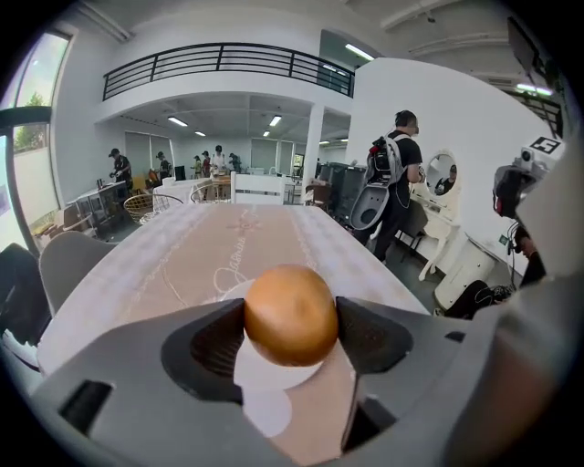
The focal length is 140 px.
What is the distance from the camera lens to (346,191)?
2095 millimetres

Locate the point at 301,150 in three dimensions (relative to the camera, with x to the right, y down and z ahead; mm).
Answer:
(331, -3090, 4705)

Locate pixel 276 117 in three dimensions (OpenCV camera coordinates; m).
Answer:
(-0.477, -3.337, 3.253)

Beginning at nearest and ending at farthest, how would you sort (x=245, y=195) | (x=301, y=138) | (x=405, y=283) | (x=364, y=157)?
(x=245, y=195) < (x=405, y=283) < (x=364, y=157) < (x=301, y=138)

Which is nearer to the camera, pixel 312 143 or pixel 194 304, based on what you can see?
pixel 194 304

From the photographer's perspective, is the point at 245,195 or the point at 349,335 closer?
the point at 349,335

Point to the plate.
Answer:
(273, 372)

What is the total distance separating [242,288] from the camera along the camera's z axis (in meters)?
0.199

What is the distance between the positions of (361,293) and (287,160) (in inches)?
216.97

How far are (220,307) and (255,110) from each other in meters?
4.619

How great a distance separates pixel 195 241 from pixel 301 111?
13.607ft

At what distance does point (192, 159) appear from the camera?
182.05 inches

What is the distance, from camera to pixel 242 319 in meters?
0.077

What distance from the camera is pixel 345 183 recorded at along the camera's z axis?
81.99 inches

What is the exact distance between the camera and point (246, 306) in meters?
0.081

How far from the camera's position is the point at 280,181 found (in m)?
0.869

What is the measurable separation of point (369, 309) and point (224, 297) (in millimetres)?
193

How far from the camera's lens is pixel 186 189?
1.344 m
